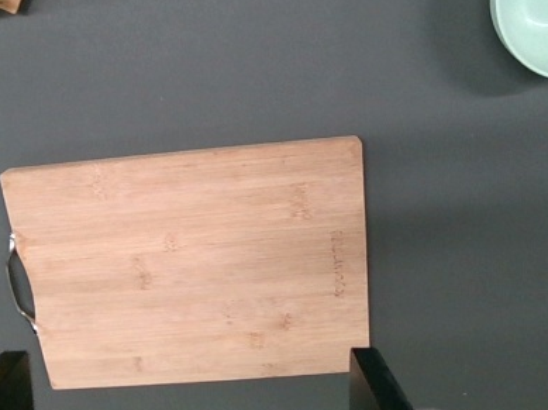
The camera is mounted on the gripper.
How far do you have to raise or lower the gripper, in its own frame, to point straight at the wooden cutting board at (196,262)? down by 5.0 centimeters
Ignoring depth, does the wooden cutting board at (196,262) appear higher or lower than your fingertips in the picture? higher
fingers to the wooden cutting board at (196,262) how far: 35.7 centimeters
